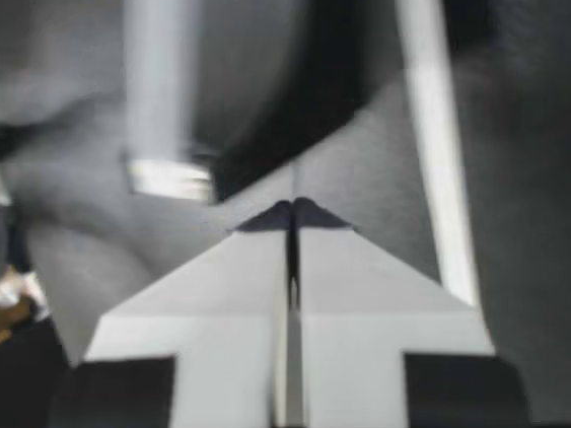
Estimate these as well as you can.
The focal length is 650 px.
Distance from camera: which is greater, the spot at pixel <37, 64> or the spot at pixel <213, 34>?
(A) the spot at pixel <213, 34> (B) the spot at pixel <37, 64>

(B)

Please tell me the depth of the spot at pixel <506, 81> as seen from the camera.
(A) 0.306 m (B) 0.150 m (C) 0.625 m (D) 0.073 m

(B)

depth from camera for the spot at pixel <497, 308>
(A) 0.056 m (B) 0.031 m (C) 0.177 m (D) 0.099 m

(C)

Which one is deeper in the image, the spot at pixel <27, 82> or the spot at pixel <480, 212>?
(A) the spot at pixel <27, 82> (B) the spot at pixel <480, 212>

(A)

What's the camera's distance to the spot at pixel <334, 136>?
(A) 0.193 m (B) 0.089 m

(A)

